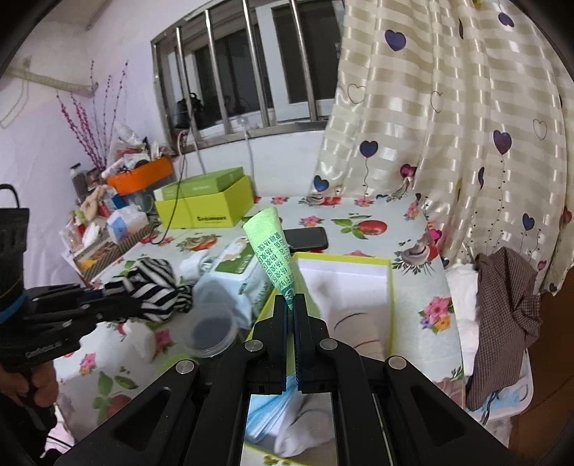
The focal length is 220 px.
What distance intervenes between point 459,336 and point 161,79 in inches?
42.63

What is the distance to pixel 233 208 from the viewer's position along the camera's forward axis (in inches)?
21.79

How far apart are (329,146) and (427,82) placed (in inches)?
11.90

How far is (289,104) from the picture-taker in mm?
573

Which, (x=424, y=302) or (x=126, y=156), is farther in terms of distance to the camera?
(x=126, y=156)

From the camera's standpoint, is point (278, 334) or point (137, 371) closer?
point (278, 334)

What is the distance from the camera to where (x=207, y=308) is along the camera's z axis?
0.796 ft

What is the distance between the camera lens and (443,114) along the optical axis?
0.34 metres

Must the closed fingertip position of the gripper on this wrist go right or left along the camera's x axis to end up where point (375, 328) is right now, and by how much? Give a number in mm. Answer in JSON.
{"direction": "right", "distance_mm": 87}

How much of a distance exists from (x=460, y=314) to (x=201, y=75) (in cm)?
116.7

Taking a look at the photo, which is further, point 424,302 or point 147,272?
point 424,302

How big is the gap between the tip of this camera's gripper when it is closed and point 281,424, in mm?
116

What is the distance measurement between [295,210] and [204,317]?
1.331 ft

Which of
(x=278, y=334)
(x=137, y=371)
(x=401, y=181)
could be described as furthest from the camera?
(x=401, y=181)

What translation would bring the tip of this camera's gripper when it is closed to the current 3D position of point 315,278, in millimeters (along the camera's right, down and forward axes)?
(44, 18, 213)

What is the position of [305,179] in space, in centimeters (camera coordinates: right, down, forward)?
(5.5, -18.3, 61.1)

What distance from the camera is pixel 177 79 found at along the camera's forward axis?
0.62 metres

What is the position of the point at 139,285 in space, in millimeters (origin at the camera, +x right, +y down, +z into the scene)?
(-114, 33, 142)

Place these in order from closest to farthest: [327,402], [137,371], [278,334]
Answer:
[278,334]
[327,402]
[137,371]

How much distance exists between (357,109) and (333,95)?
5.63 inches

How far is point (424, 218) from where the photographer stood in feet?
1.16

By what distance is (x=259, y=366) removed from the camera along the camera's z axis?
0.07 meters

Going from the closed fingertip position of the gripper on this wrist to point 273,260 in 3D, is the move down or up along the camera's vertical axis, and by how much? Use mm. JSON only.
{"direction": "up", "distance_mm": 28}

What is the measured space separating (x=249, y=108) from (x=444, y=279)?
755 millimetres

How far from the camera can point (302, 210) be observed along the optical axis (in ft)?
1.90

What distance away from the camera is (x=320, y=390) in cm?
6.5

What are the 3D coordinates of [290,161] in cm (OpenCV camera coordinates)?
(1.2, -23.4, 59.6)
